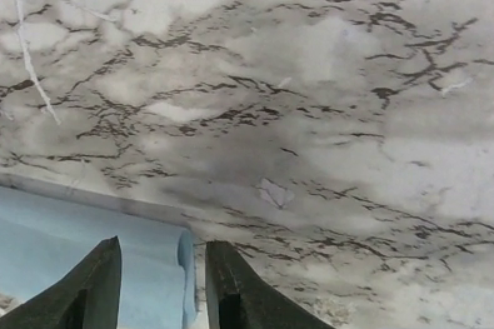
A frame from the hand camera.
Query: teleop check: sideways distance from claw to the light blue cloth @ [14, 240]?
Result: left: 6.1 centimeters
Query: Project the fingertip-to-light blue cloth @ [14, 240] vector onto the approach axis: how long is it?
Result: 2.8 centimeters
